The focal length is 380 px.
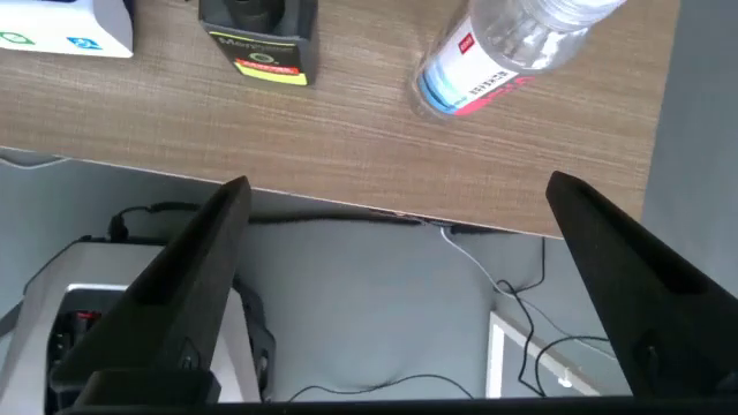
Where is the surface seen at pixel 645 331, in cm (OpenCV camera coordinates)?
(6.0, 2.7, 8.1)

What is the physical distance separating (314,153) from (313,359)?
3.113ft

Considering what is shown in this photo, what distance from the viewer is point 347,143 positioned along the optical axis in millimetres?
299

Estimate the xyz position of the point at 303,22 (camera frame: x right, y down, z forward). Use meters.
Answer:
(-0.036, -0.102, 0.209)

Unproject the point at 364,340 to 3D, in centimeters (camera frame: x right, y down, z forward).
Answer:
(-0.9, 39.8, 111.8)

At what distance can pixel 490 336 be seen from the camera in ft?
3.80

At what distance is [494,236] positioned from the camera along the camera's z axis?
3.742ft

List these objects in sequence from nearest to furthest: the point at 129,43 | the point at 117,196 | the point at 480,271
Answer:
the point at 129,43 → the point at 117,196 → the point at 480,271

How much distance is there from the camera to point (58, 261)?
752mm

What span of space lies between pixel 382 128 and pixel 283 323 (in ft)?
3.02

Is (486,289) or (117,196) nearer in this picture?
(117,196)

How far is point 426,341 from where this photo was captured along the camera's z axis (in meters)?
1.14

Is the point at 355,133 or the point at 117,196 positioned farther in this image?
the point at 117,196

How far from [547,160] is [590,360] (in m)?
1.16

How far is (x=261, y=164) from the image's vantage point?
0.29m

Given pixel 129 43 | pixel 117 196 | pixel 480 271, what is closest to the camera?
pixel 129 43

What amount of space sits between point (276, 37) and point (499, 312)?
1138 millimetres

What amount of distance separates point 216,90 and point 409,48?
0.15 m

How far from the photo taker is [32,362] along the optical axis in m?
0.64

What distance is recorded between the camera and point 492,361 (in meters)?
1.15

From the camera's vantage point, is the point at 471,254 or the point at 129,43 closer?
the point at 129,43

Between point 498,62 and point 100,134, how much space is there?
0.28 m

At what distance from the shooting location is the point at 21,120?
27.4 centimetres
